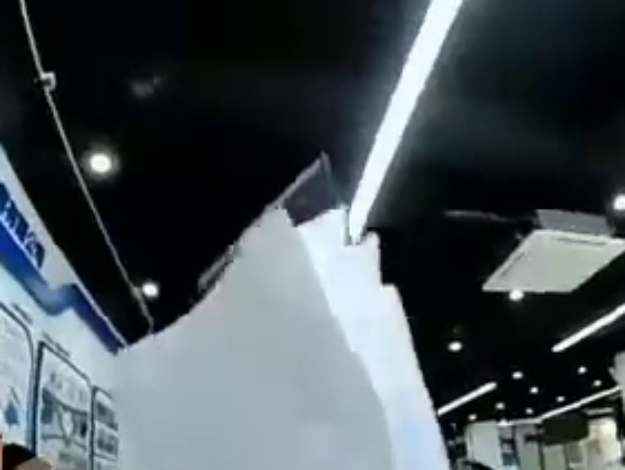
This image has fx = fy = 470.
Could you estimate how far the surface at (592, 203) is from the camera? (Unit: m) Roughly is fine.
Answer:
Close to 3.1m.
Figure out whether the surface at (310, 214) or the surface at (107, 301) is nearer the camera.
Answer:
That would be the surface at (310, 214).
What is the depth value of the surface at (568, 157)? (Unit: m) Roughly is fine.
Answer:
It's about 2.8m away.
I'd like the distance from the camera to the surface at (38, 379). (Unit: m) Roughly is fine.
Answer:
Roughly 2.5m.
